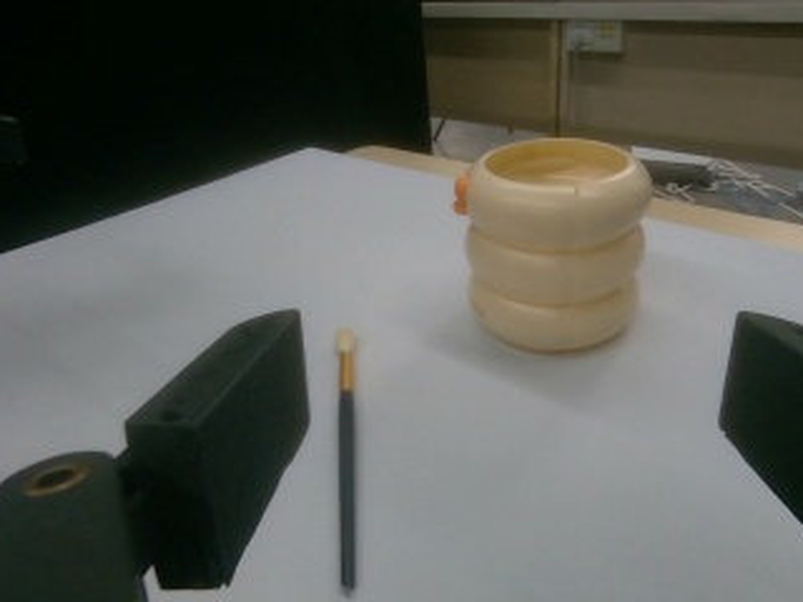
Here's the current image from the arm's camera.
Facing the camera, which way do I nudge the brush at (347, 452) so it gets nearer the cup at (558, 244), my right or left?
left
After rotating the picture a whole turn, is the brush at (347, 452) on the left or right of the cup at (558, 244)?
left
